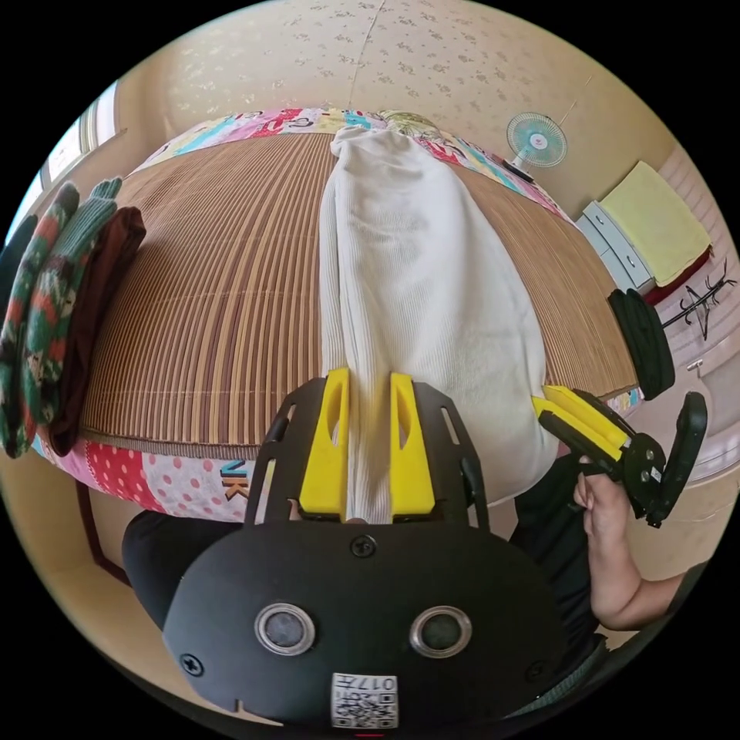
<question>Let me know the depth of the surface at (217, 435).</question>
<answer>14.6 centimeters.</answer>
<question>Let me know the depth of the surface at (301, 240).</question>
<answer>22.7 centimeters.</answer>
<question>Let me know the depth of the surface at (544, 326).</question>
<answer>29.0 centimeters.</answer>
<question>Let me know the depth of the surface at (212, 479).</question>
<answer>13.9 centimeters.</answer>
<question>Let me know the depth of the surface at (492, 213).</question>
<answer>39.9 centimeters.</answer>
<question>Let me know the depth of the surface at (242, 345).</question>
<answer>17.3 centimeters.</answer>
